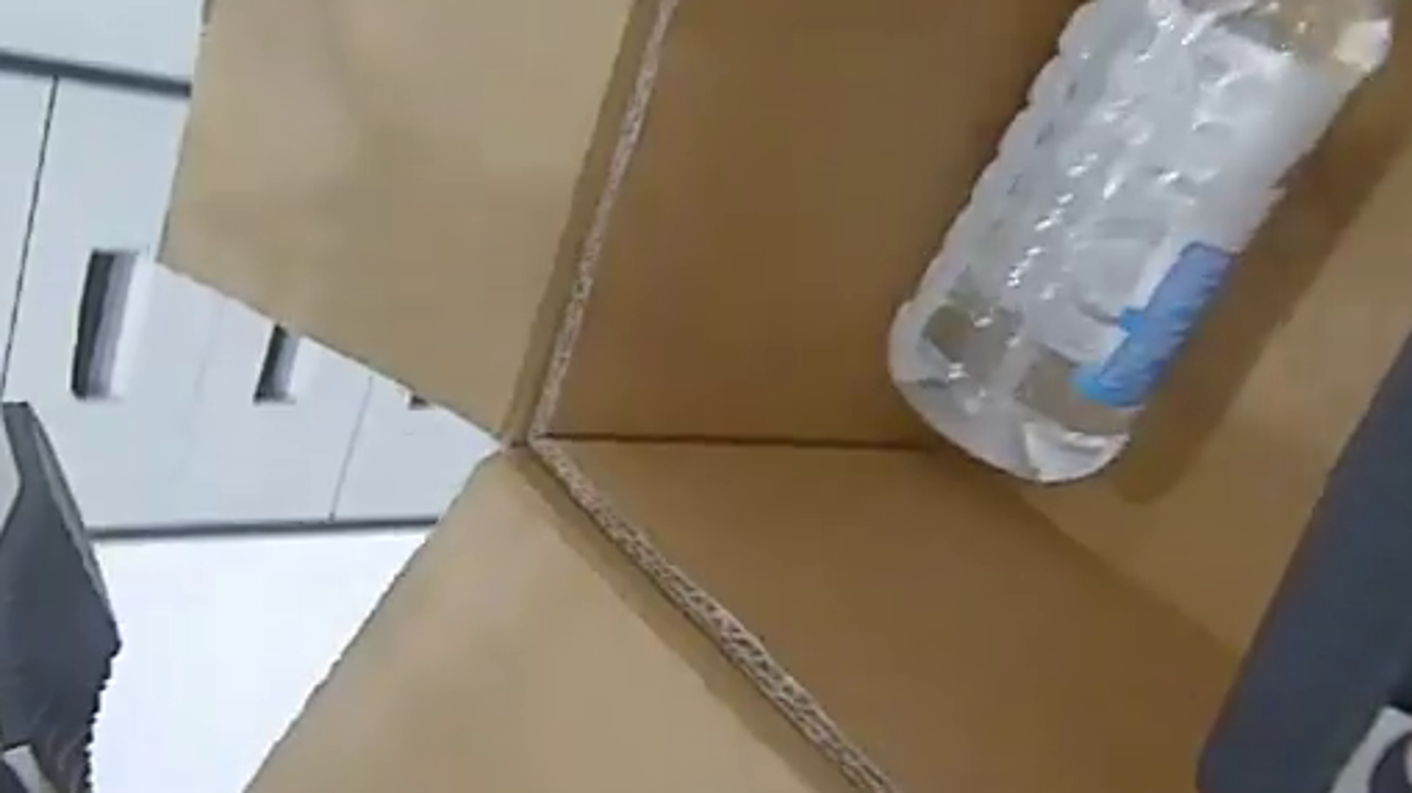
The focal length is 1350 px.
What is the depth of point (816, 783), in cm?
23.2
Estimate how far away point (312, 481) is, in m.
0.994
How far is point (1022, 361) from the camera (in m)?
0.342
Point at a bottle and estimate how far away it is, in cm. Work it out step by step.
Pixel: (1227, 26)
Endpoints: (1066, 32), (1287, 182)
Span in pixels = √((1287 − 1066)² + (182 − 32)²) = 267 px
Actual span ≈ 6.2 cm
Distance = focal length × actual span ÷ span in pixels = 1350 × 6.2 ÷ 267 = 31.3 cm
